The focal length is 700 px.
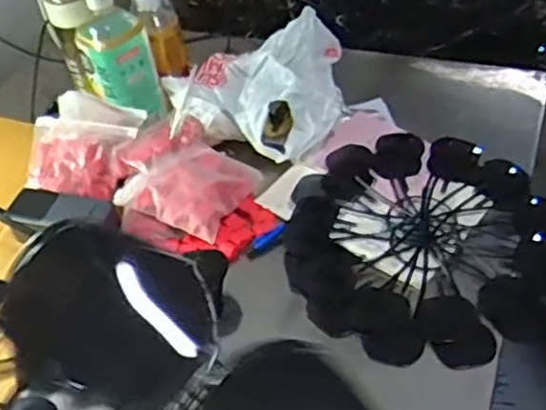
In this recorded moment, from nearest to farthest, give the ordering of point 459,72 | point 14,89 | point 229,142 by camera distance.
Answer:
point 229,142 → point 459,72 → point 14,89

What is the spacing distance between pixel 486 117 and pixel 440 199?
0.318 metres

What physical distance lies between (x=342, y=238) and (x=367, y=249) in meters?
0.035

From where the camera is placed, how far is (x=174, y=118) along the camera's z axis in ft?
3.119

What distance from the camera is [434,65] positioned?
1080 millimetres

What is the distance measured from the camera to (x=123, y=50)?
3.037 ft

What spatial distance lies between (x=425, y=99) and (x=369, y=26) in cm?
33.4

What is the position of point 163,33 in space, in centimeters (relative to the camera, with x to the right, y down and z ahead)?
(-15.3, -23.8, 97.5)

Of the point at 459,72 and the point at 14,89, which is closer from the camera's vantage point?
the point at 459,72

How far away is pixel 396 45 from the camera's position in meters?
1.333

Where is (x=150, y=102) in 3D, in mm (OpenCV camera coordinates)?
(-169, -142, 971)

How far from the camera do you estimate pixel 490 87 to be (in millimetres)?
1079

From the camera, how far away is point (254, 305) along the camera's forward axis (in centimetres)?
111.2

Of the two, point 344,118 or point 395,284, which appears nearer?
point 395,284

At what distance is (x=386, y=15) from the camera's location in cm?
139.5

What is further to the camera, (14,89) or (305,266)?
(14,89)

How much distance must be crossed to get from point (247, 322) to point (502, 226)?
1.464ft

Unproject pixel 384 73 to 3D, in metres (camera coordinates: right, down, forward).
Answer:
(0.176, -0.207, 1.090)

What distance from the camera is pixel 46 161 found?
0.906 m

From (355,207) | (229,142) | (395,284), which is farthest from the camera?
(229,142)

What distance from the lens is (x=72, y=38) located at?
0.951 meters

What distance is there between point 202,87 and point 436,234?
1.203ft

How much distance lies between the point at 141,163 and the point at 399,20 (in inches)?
29.31
